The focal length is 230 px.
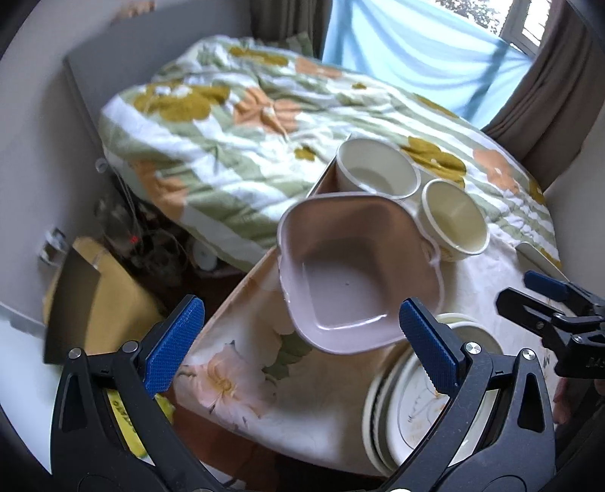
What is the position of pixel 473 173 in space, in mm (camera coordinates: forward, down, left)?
(693, -220, -650)

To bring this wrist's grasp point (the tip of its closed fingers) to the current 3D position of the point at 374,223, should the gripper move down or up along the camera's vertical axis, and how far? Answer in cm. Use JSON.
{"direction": "up", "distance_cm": 4.4}

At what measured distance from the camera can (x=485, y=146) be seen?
78.8cm

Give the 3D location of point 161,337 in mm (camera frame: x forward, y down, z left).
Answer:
(69, 39, 53)

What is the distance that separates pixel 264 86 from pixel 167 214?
57.4cm

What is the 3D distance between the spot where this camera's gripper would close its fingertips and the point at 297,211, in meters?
0.102

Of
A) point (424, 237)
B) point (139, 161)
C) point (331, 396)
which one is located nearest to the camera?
point (331, 396)

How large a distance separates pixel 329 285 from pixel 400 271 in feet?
0.259

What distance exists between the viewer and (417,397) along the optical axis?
166mm

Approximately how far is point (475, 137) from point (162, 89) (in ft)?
4.271

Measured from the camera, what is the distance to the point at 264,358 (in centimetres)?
19.6

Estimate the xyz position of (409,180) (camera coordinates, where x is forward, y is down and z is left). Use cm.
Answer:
(28.4, -6.8, -14.2)

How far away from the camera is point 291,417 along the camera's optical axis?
0.549 ft

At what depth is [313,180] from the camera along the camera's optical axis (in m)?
0.575

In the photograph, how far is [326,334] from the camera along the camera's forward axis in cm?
20.4

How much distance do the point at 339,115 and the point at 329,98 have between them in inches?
3.43

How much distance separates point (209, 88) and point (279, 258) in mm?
713

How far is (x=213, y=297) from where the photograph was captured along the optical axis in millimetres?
895

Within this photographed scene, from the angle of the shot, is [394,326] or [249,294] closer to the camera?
[394,326]

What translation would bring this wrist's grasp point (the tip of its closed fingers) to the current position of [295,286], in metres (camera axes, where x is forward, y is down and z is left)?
(0.088, 0.018, 0.006)

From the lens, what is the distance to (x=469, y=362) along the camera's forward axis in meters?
0.054

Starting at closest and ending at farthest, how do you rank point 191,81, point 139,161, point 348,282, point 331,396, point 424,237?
point 331,396
point 424,237
point 348,282
point 139,161
point 191,81

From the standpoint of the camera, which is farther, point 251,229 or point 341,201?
point 251,229

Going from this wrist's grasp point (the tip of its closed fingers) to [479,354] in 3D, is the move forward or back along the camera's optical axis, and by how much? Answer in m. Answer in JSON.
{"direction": "back", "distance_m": 0.075}

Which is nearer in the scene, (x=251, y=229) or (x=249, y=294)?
(x=249, y=294)

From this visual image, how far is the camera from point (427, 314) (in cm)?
8.4

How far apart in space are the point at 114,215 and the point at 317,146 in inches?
33.48
